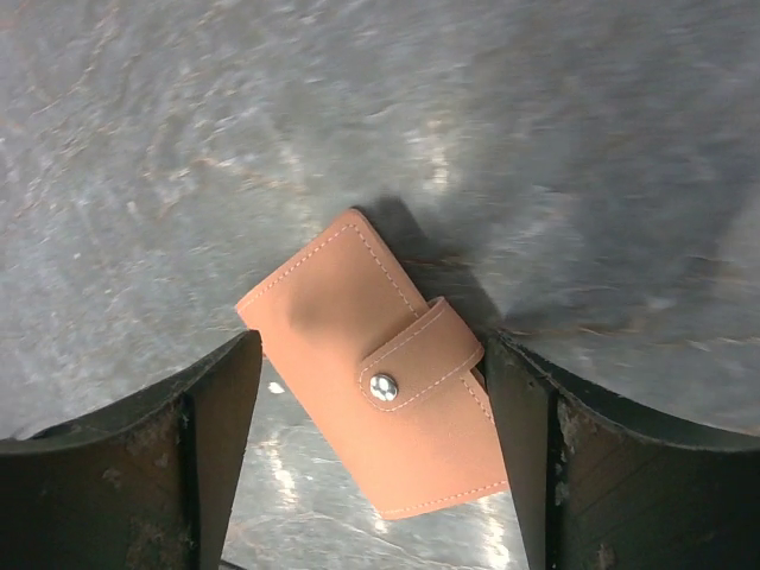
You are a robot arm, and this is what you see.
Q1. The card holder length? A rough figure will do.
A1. 4 inches

